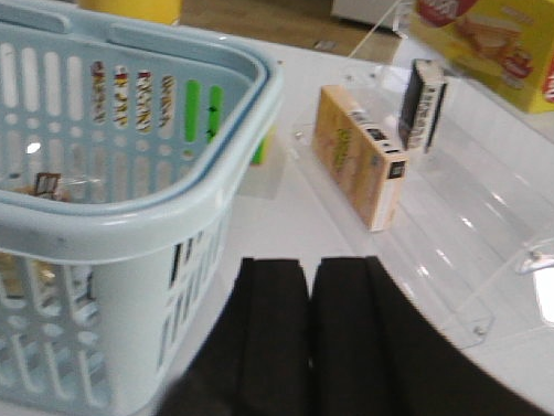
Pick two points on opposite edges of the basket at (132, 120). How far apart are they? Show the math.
Physical span ≈ 26.8 cm
Edges: (40, 407), (119, 18)
Span in the image = √((119 − 40)² + (407 − 18)²) = 397 px
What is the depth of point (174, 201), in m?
0.23
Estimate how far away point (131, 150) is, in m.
0.45
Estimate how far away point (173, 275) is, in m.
0.30
